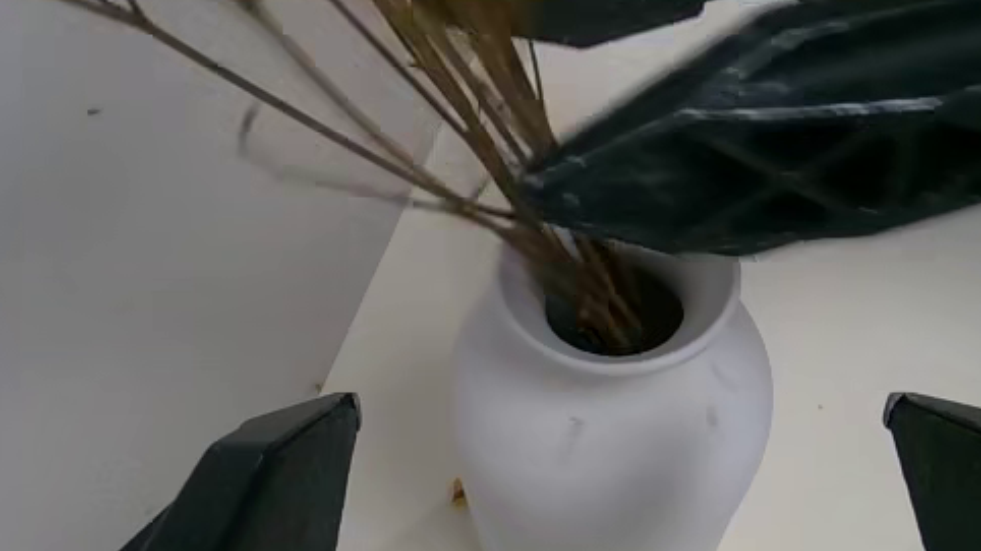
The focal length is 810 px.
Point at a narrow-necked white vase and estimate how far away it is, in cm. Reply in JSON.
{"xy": [609, 466], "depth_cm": 15.5}
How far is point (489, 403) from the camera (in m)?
0.157
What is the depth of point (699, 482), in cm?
16.0
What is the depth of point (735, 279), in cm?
14.2
